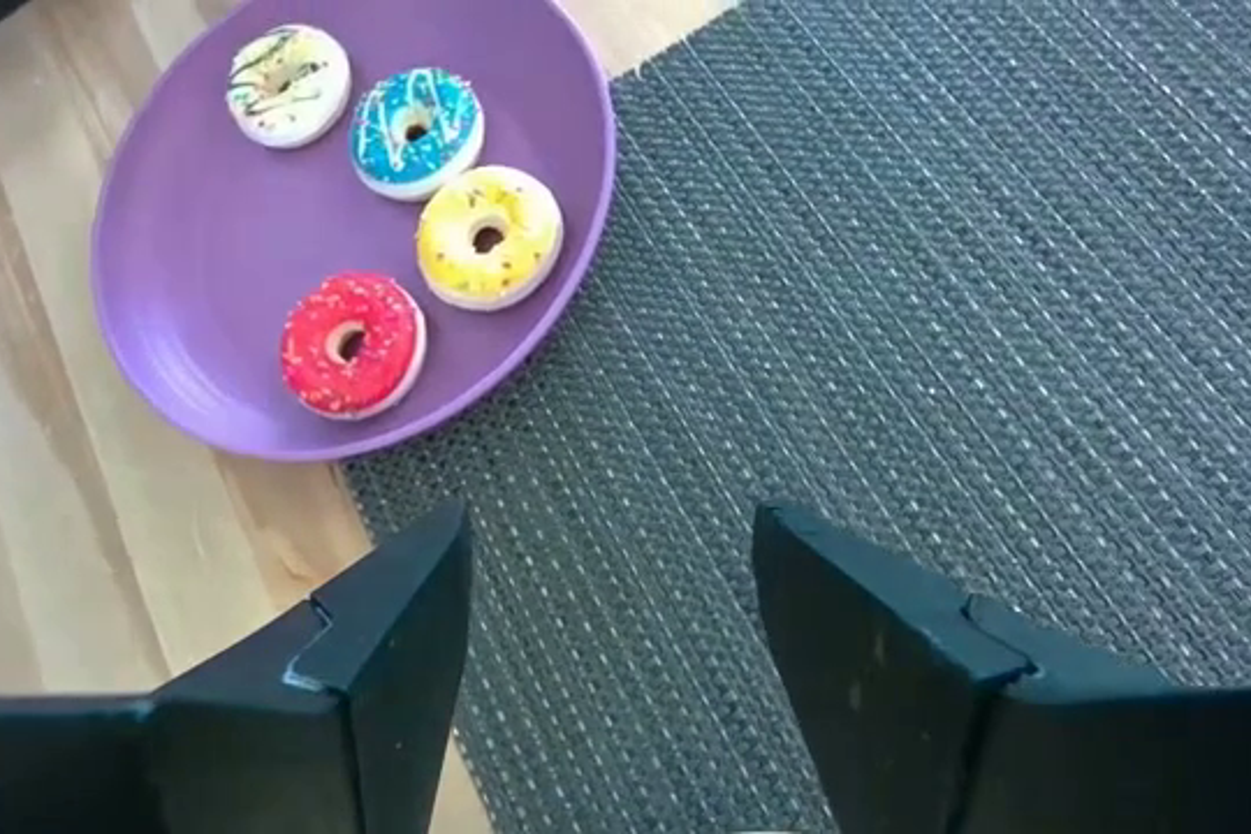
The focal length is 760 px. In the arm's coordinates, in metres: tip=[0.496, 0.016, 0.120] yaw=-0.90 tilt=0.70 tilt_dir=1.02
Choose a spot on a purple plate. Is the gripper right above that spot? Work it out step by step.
Purple plate: pixel (232, 218)
Going straight down, the gripper lands at: (710, 595)
Gap right in the image ≈ -0.170 m
Gap up in the image ≈ 0.141 m
Image right, in the arm's axes = (cos(yaw), sin(yaw)) = (cos(-0.90), sin(-0.90)) = (0.622, -0.783)
Image up, in the arm's axes = (-sin(yaw), cos(yaw)) = (0.783, 0.622)
Move = gap right × image right + gap up × image up = -0.170 × (0.622, -0.783) + 0.141 × (0.783, 0.622) = (0.005, 0.221) m
Target = tip + move = (0.496, 0.016) + (0.005, 0.221) = (0.501, 0.237) m
Distance to move = √(0.005² + 0.221²) = 0.221 m
Lined up (within 0.02 m)? 0.221 ≥ 0.02, so no
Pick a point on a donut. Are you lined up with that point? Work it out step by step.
Donut: pixel (418, 114)
Going straight down, the gripper lands at: (710, 595)
Gap right in the image ≈ -0.089 m
Gap up in the image ≈ 0.163 m
Image right, in the arm's axes = (cos(yaw), sin(yaw)) = (cos(-0.90), sin(-0.90)) = (0.622, -0.783)
Image up, in the arm's axes = (-sin(yaw), cos(yaw)) = (0.783, 0.622)
Move = gap right × image right + gap up × image up = -0.089 × (0.622, -0.783) + 0.163 × (0.783, 0.622) = (0.072, 0.171) m
Target = tip + move = (0.496, 0.016) + (0.072, 0.171) = (0.568, 0.187) m
Distance to move = √(0.072² + 0.171²) = 0.186 m
Lined up (within 0.02 m)? 0.186 ≥ 0.02, so no
